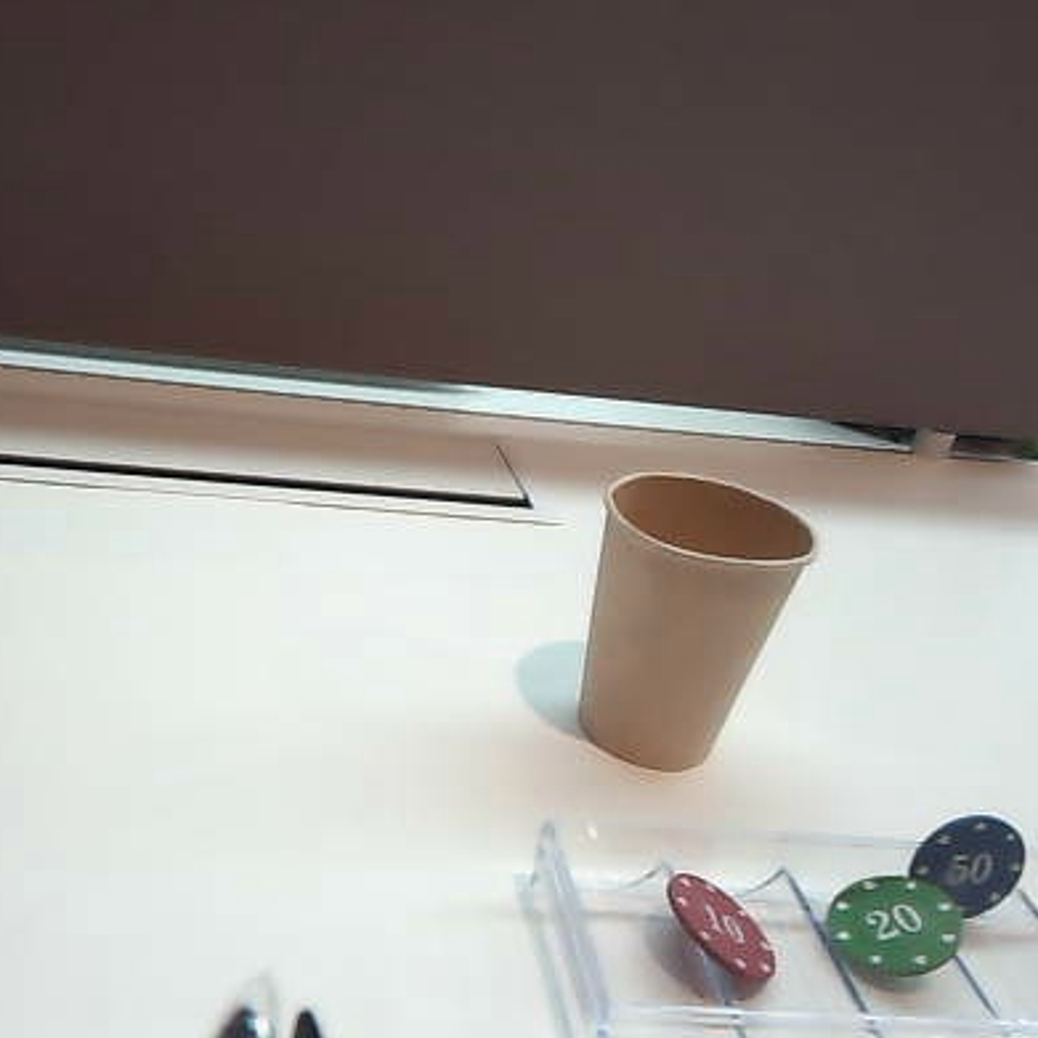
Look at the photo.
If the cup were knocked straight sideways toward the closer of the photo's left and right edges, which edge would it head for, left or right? Right.
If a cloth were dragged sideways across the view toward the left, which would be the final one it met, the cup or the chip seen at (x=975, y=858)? The cup.
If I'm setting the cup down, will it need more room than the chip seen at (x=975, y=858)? Yes.
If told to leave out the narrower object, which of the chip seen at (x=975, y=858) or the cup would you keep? The cup.
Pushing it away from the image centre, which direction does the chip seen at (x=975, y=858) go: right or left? Right.
